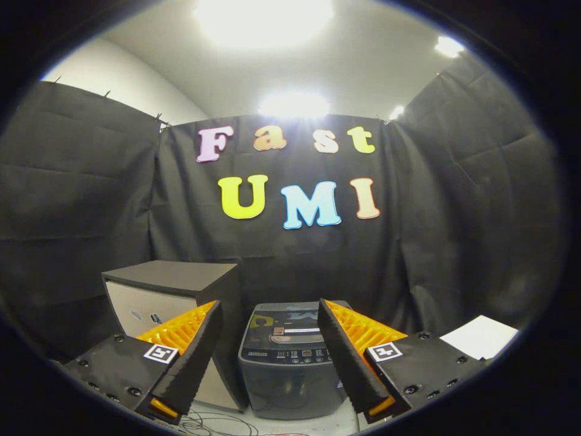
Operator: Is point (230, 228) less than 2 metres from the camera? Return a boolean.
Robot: true
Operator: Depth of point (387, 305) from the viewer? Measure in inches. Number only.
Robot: 38.4
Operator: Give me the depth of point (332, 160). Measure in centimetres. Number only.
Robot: 109.7
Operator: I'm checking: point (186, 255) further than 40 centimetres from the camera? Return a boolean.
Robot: true
